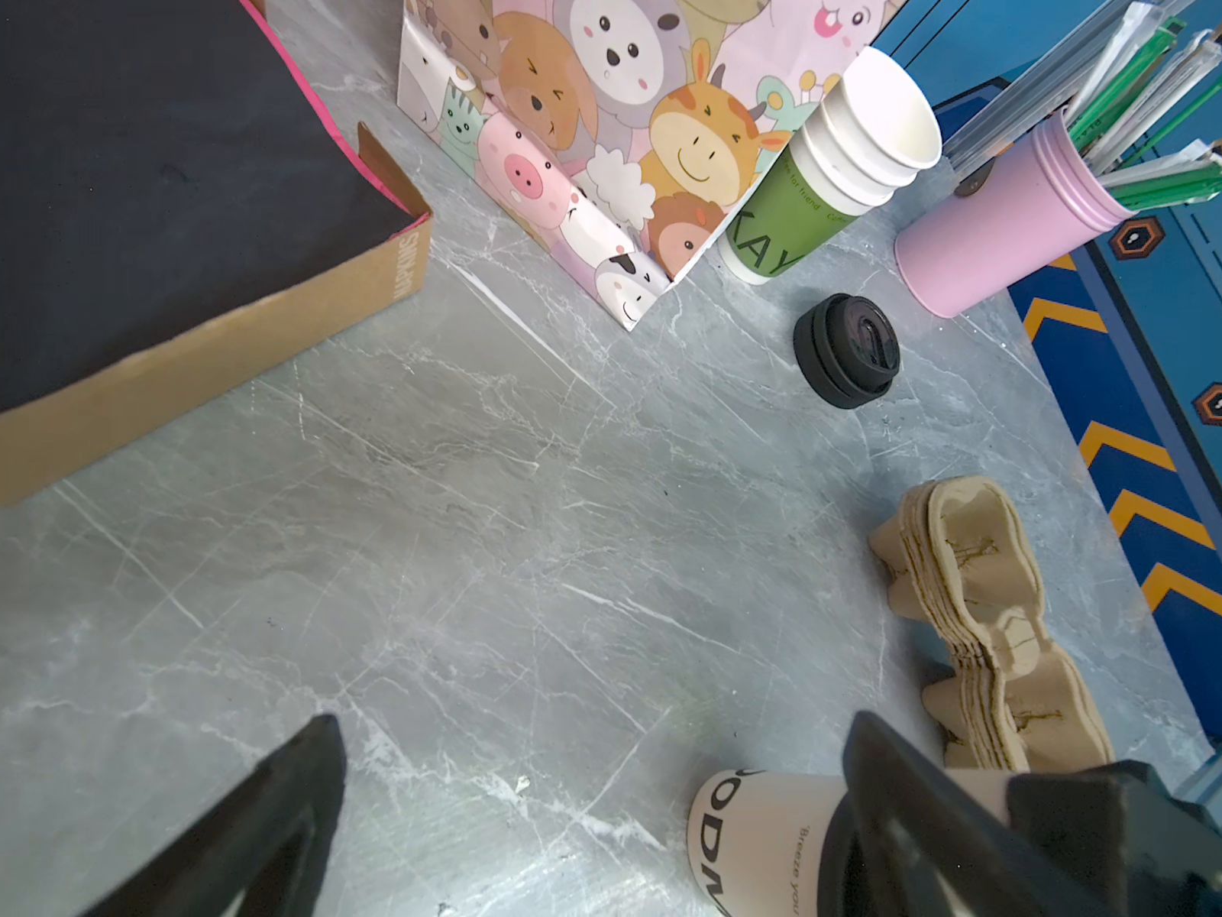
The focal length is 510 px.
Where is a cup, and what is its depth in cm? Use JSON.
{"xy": [755, 842], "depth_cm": 22.9}
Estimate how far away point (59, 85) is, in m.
0.217
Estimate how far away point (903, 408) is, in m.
0.480
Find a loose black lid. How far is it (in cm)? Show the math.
Position in the image: (846, 348)
Opposite edges: (819, 302), (876, 399)
Size in pixels = √((876 − 819)² + (399 − 302)²) = 113 px
True size ≈ 8.9 cm
Distance from the camera = focal length × true size / size in pixels = 510 × 8.9 / 113 = 40.2 cm
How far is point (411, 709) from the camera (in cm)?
24.0
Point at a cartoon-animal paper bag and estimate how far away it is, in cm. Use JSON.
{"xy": [597, 118], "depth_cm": 26.4}
